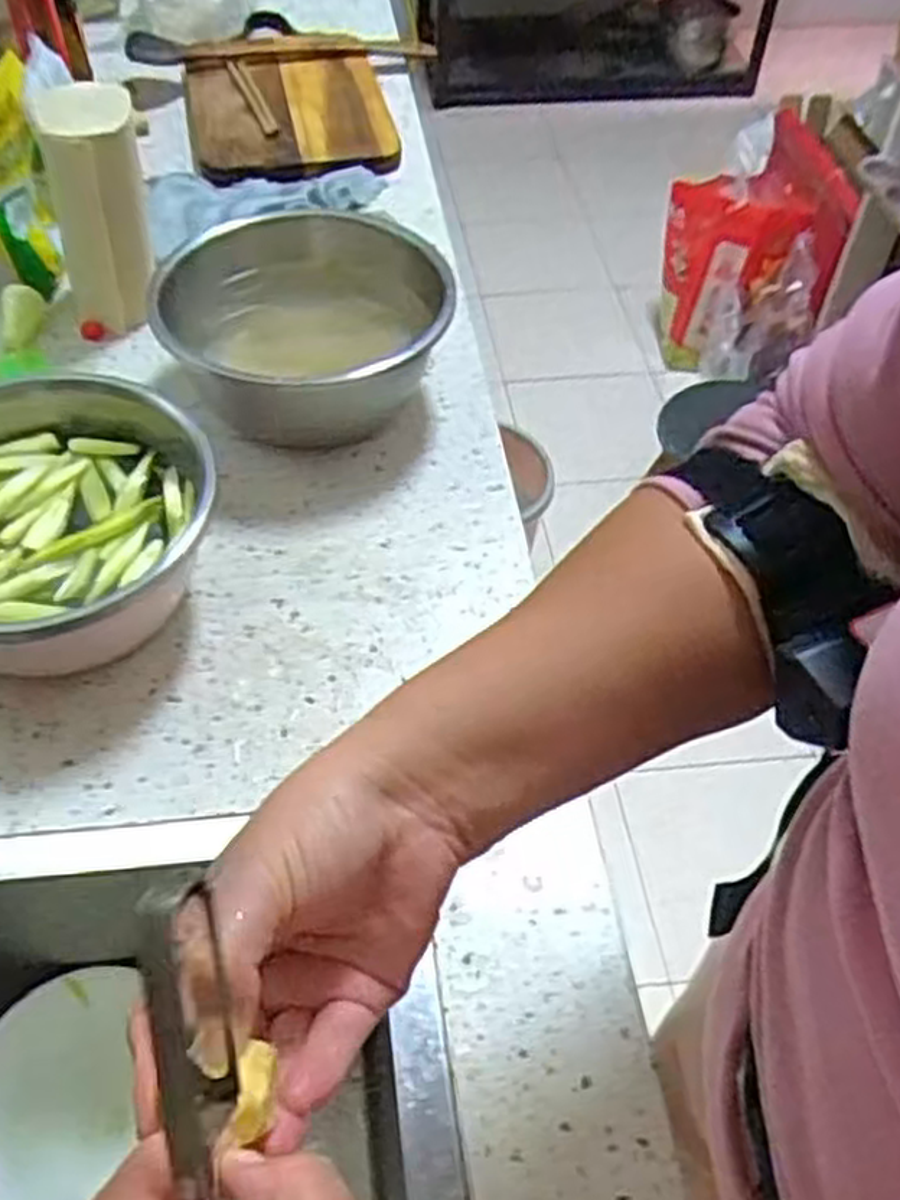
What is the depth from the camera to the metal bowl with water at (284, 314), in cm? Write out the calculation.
Edge pixels: (148, 320), (453, 320)
Actual size across the line of sight ≈ 22.4 cm
Size in pixels = 453 − 148 = 305 px
Focal length ≈ 1020 px
Distance from the camera = focal length × actual size / size in pixels = 1020 × 22.4 / 305 = 74.9 cm
